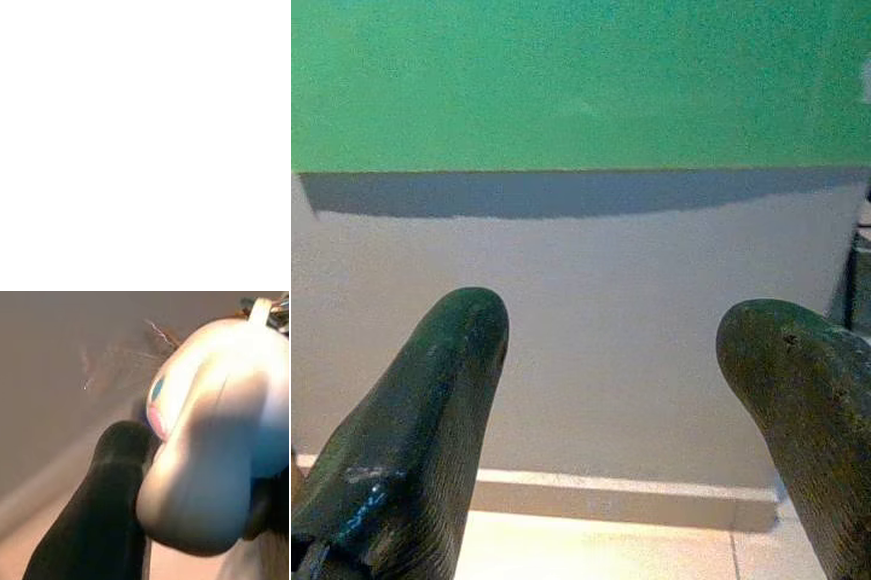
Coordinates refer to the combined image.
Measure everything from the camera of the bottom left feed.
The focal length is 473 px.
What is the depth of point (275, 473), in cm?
7.6
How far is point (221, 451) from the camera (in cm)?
6.8
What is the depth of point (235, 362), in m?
0.072
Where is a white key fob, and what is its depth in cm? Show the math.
Position in the image: (224, 419)
Edges: (148, 531), (279, 333)
Apparent span = √((279 − 148)² + (531 − 333)²) = 237 px
True span ≈ 3.8 cm
Depth = focal length × true span / apparent span = 473 × 3.8 / 237 = 7.6 cm
